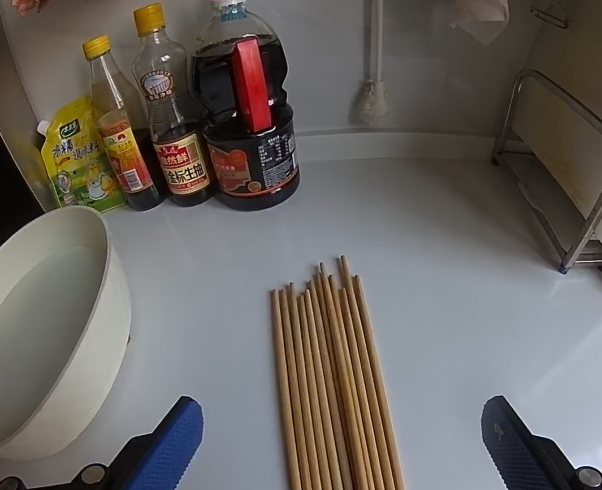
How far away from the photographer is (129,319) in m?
0.303

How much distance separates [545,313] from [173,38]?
19.72 inches

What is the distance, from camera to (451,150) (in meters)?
0.453

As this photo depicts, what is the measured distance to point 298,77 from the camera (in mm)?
402

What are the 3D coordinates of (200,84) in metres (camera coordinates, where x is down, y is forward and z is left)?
(-0.163, 0.310, 0.102)

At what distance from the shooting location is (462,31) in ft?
1.104

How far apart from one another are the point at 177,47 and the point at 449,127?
0.359 m

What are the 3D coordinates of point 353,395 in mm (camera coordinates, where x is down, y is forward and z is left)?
(112, 240, -38)

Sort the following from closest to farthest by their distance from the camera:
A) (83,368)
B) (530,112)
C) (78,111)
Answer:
(83,368), (530,112), (78,111)

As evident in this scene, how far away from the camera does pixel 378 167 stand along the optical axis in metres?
0.454

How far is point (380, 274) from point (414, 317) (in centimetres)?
5.6

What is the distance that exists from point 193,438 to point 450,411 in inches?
8.21

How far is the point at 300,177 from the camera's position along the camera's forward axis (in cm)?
45.0

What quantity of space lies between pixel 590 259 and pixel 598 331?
0.086 m

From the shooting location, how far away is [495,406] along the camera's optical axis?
0.085 metres

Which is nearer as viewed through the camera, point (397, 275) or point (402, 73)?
point (397, 275)

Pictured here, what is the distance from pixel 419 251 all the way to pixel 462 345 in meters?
0.113

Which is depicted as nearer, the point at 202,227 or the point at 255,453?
the point at 255,453

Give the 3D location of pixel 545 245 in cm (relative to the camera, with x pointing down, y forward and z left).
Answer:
(-1.2, 33.5, -28.3)

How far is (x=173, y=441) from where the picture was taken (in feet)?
0.278

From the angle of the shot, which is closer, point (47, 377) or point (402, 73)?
point (47, 377)

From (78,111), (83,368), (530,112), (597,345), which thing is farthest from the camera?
(78,111)

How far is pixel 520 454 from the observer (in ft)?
0.214
